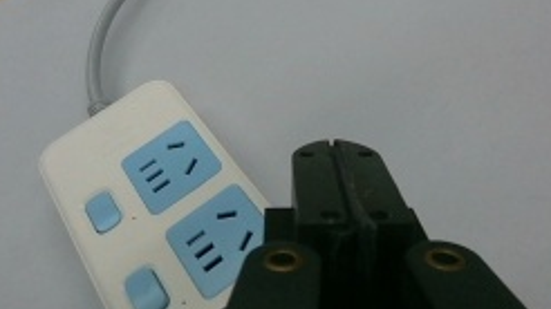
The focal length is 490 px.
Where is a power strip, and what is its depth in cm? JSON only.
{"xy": [155, 216], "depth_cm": 19.1}
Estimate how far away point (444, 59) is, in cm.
24.9
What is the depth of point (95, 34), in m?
0.272
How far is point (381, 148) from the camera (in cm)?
22.7
